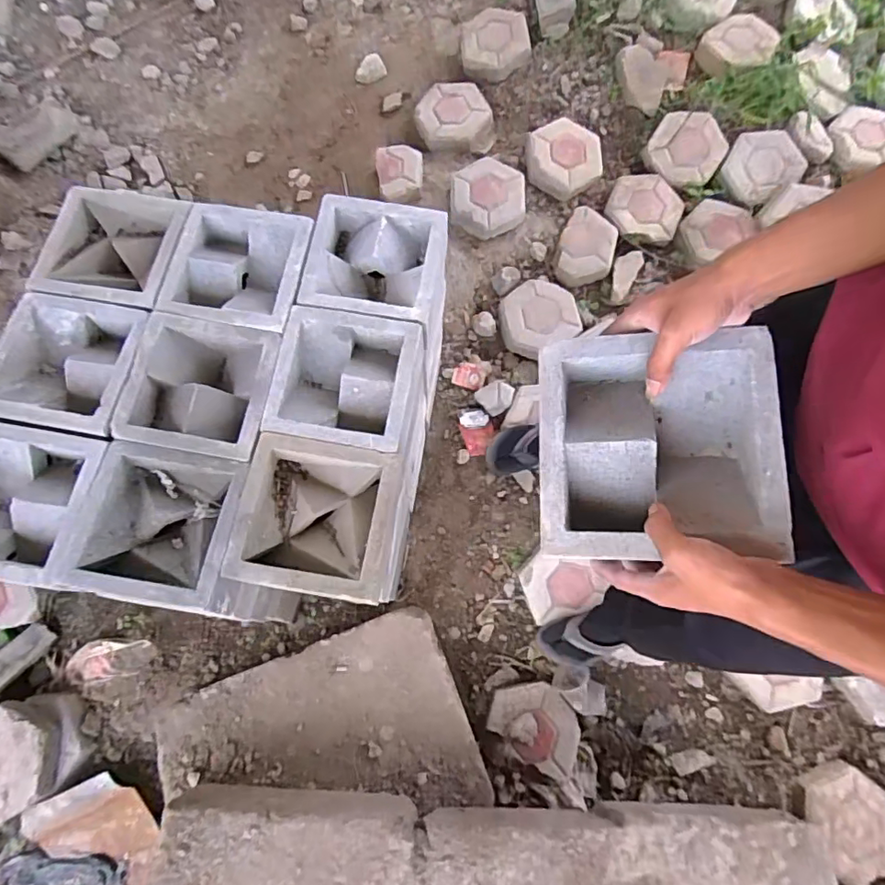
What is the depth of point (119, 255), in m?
0.85
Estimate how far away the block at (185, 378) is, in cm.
82.1
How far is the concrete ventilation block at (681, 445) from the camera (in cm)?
51.8
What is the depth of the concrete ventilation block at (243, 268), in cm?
87.2
